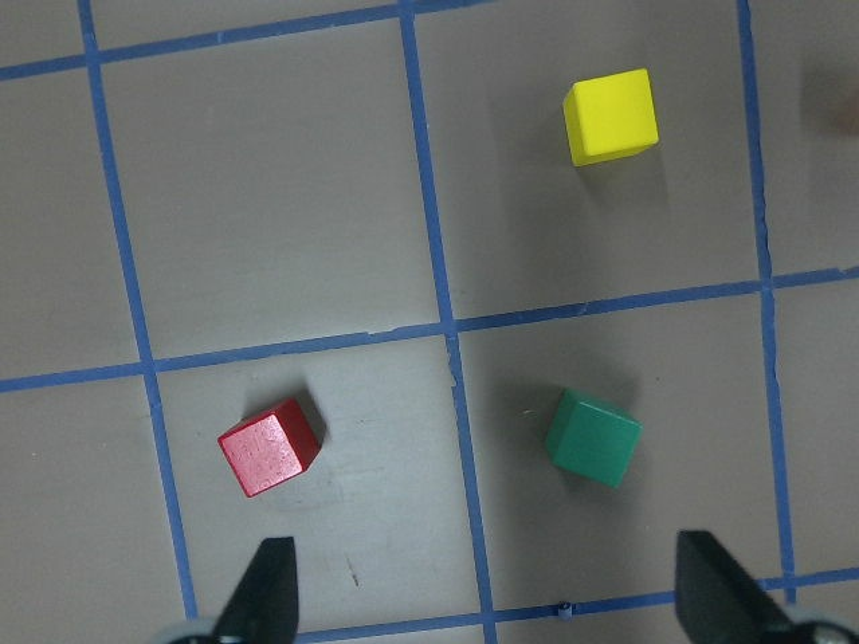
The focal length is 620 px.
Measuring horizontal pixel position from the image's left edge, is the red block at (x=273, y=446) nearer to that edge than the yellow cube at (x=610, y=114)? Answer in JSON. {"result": "yes"}
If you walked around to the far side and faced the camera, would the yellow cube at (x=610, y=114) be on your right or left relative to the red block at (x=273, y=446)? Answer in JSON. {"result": "left"}
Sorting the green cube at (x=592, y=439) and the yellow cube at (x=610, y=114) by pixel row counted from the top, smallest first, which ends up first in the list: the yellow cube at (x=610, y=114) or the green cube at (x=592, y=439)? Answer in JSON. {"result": "the yellow cube"}
